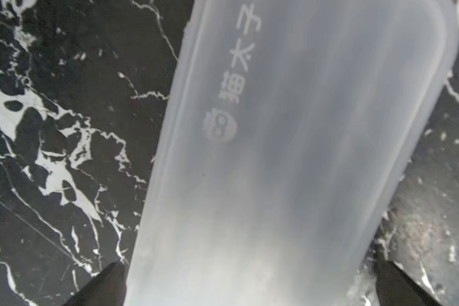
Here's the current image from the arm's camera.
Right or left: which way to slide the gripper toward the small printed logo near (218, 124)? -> left
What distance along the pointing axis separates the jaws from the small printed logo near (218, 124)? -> 2.9 cm
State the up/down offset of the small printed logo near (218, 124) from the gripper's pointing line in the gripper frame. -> 4.1 cm up
